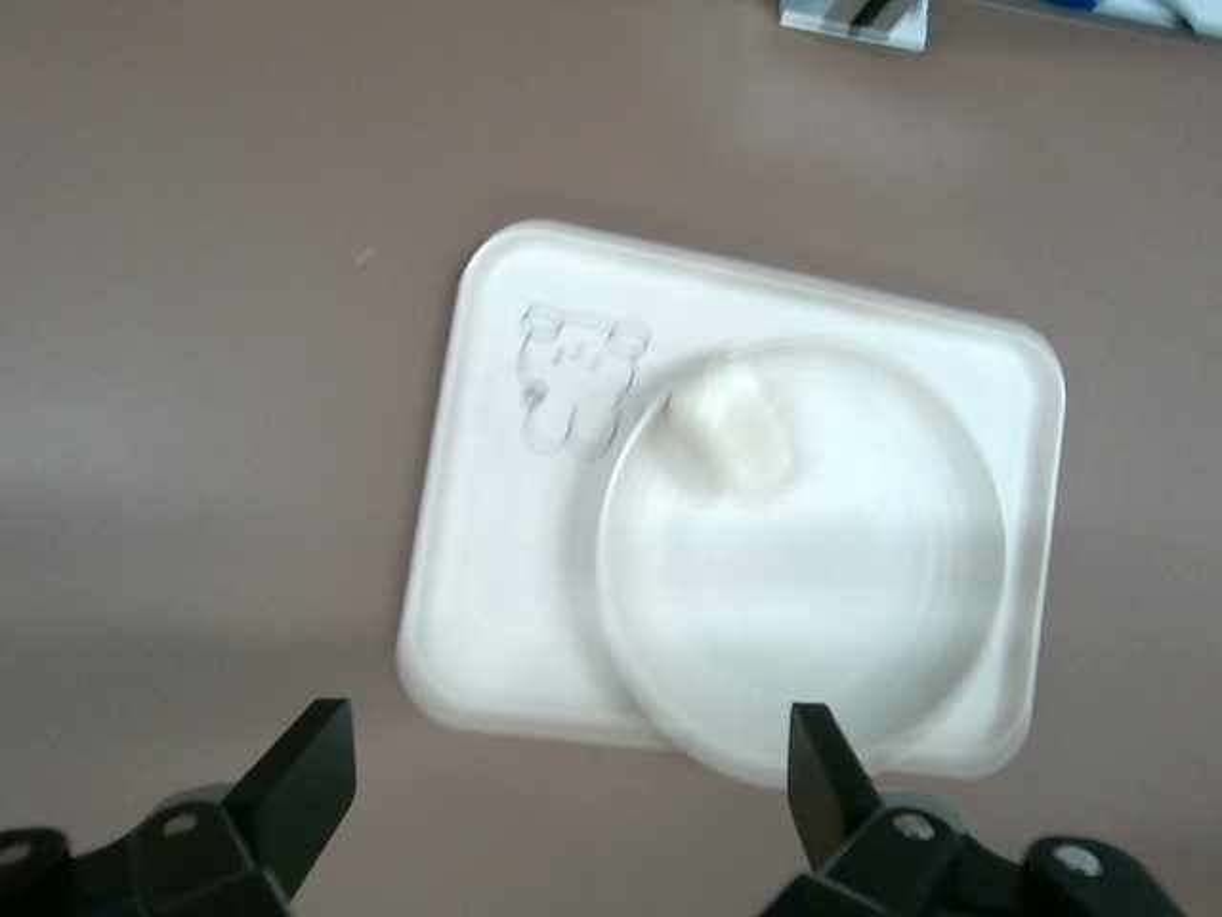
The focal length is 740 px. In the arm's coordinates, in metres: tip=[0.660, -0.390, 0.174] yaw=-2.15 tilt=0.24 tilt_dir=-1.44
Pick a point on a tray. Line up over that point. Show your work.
Tray: pixel (503, 574)
Going straight down, the gripper lands at: (526, 632)
Gap right in the image ≈ -0.010 m
Gap up in the image ≈ 0.026 m
Image right, in the arm's axes = (cos(yaw), sin(yaw)) = (cos(-2.15), sin(-2.15)) = (-0.547, -0.837)
Image up, in the arm's axes = (-sin(yaw), cos(yaw)) = (0.837, -0.547)
Move = gap right × image right + gap up × image up = -0.010 × (-0.547, -0.837) + 0.026 × (0.837, -0.547) = (0.027, -0.006) m
Goal = tip + move = (0.660, -0.390) + (0.027, -0.006) = (0.687, -0.396) m
Distance to move = √(0.027² + (-0.006)²) = 0.028 m
Lined up already (within 0.02 m)? 0.028 ≥ 0.02, so no
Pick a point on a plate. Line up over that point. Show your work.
Plate: pixel (823, 595)
Going straight down, the gripper lands at: (526, 632)
Gap right in the image ≈ 0.144 m
Gap up in the image ≈ 0.010 m
Image right, in the arm's axes = (cos(yaw), sin(yaw)) = (cos(-2.15), sin(-2.15)) = (-0.547, -0.837)
Image up, in the arm's axes = (-sin(yaw), cos(yaw)) = (0.837, -0.547)
Move = gap right × image right + gap up × image up = 0.144 × (-0.547, -0.837) + 0.010 × (0.837, -0.547) = (-0.070, -0.126) m
Goal = tip + move = (0.660, -0.390) + (-0.070, -0.126) = (0.590, -0.516) m
Distance to move = √((-0.070)² + (-0.126)²) = 0.144 m
Lined up already (within 0.02 m)? 0.144 ≥ 0.02, so no
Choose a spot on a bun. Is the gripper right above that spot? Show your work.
Bun: pixel (730, 426)
Going straight down, the gripper lands at: (526, 632)
Gap right in the image ≈ 0.081 m
Gap up in the image ≈ 0.086 m
Image right, in the arm's axes = (cos(yaw), sin(yaw)) = (cos(-2.15), sin(-2.15)) = (-0.547, -0.837)
Image up, in the arm's axes = (-sin(yaw), cos(yaw)) = (0.837, -0.547)
Move = gap right × image right + gap up × image up = 0.081 × (-0.547, -0.837) + 0.086 × (0.837, -0.547) = (0.028, -0.115) m
Goal = tip + move = (0.660, -0.390) + (0.028, -0.115) = (0.688, -0.505) m
Distance to move = √(0.028² + (-0.115)²) = 0.118 m
Lined up (within 0.02 m)? 0.118 ≥ 0.02, so no
